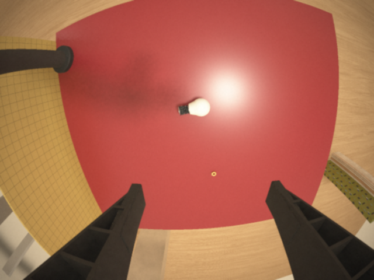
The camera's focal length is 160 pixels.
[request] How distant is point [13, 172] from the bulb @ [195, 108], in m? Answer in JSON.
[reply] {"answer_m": 0.550}
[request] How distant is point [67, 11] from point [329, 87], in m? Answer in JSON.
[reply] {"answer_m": 1.980}
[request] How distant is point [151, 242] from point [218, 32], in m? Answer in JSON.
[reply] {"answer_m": 1.566}
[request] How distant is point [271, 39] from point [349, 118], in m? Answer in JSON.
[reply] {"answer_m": 1.795}
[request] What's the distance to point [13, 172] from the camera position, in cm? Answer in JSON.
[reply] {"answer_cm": 25.7}
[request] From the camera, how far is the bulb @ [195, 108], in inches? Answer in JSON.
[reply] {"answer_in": 14.8}
